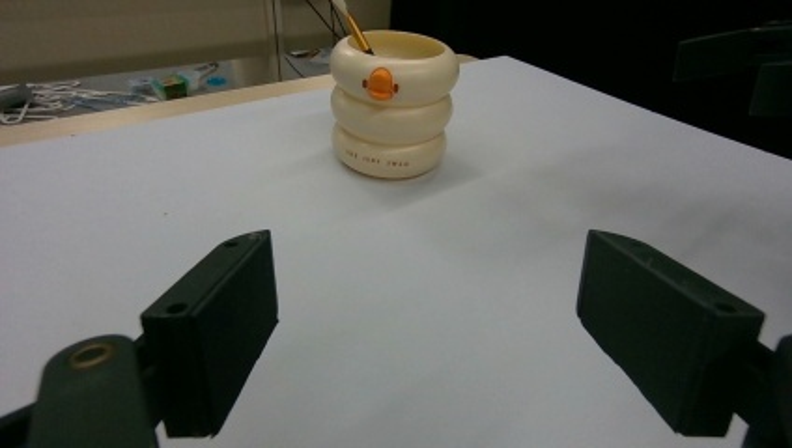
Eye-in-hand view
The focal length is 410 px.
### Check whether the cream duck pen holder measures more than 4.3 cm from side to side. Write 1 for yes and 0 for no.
1

